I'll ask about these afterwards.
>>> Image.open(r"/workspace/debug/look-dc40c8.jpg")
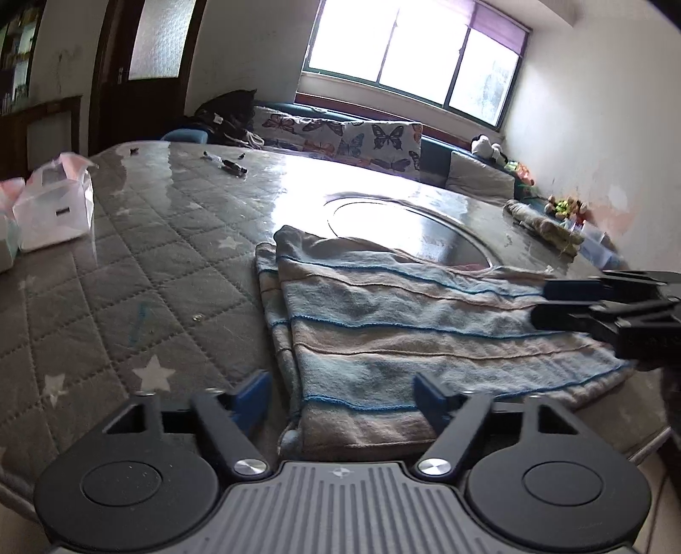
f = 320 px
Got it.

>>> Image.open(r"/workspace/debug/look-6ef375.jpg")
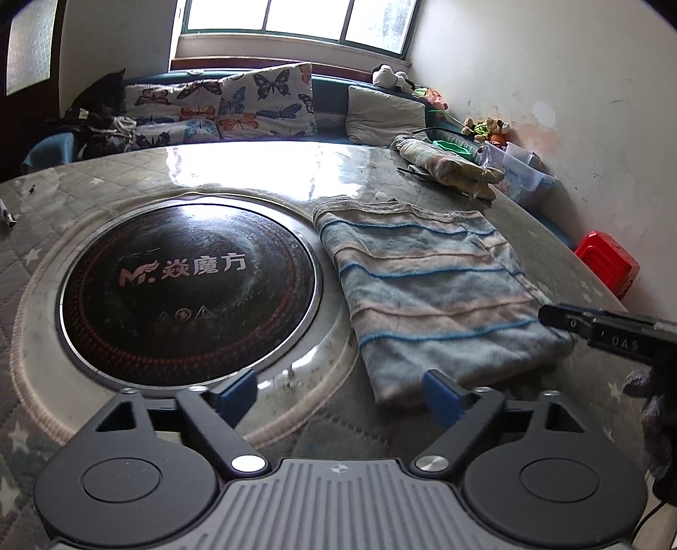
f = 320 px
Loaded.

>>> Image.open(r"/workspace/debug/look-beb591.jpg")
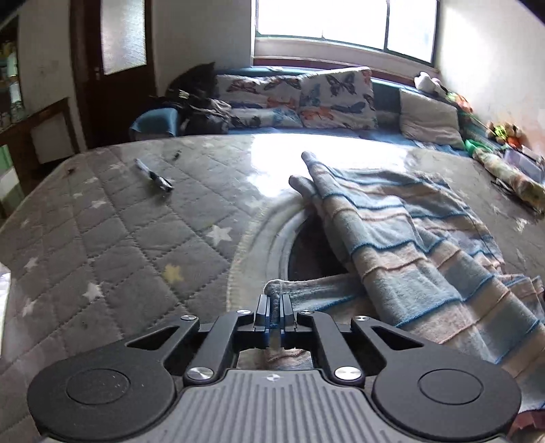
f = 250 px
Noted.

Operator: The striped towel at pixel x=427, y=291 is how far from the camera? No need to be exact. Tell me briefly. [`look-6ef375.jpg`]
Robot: That's 245 millimeters.
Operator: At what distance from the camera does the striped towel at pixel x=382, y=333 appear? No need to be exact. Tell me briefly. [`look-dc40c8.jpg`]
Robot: It's roughly 213 millimeters from the lens.
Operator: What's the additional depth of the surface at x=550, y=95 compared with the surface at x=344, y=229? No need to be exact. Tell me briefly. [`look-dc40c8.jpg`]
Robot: Just about 1604 millimeters.
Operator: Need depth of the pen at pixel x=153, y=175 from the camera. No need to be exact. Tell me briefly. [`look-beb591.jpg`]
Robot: I'd estimate 308 millimeters.
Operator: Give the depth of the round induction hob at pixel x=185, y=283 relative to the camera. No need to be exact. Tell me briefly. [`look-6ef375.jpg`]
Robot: I'd estimate 232 millimeters.
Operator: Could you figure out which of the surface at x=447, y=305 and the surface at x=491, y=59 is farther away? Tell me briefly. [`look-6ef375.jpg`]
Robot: The surface at x=491, y=59 sits farther back.
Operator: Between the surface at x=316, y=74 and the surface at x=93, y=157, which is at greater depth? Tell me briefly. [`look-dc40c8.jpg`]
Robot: I think the surface at x=316, y=74.
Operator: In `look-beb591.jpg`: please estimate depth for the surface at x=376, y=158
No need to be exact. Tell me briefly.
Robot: It's about 395 millimeters away.
